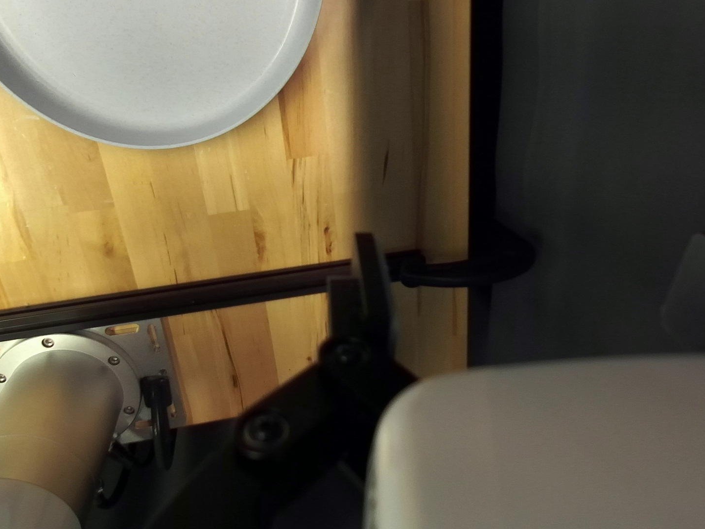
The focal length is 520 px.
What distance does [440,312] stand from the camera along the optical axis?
1.645 ft

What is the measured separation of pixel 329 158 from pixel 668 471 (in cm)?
37.6

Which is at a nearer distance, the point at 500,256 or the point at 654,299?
the point at 654,299

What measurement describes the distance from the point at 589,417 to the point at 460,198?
38.5cm

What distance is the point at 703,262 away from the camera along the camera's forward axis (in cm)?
14.1

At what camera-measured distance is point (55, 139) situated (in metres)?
0.372

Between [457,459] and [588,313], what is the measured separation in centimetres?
42.9

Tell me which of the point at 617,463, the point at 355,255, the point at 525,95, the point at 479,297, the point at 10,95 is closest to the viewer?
the point at 617,463

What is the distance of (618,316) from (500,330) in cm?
17.4

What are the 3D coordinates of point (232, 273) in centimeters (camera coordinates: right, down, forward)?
(-10.4, 0.8, 44.3)

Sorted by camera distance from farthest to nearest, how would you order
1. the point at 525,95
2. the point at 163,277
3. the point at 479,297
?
the point at 479,297, the point at 525,95, the point at 163,277

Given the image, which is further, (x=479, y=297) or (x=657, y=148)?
(x=479, y=297)

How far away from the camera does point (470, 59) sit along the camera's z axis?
40.7cm

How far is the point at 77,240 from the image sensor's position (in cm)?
40.5

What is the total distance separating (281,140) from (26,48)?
0.188 meters

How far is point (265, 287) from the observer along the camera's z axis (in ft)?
1.433

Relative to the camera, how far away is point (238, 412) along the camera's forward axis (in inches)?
19.82

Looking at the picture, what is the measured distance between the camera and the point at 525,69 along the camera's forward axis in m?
0.470

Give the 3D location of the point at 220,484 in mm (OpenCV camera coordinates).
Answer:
(-22, 37, 86)

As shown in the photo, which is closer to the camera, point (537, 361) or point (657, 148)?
point (657, 148)

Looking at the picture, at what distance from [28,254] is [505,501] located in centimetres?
44.1

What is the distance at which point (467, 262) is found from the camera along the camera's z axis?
450mm

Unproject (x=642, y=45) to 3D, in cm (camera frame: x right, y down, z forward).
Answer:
(19.2, -14.6, 35.9)
